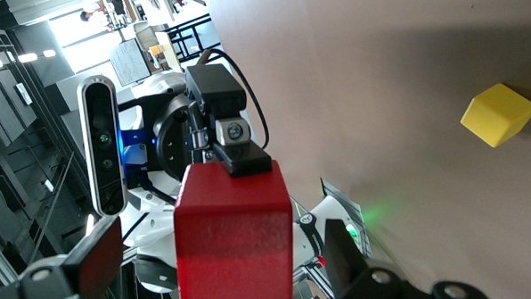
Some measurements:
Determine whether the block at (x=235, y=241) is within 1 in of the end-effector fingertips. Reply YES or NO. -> NO
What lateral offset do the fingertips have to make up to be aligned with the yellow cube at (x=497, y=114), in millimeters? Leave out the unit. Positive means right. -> 299
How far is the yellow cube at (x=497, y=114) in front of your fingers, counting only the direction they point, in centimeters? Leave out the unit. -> 23.2
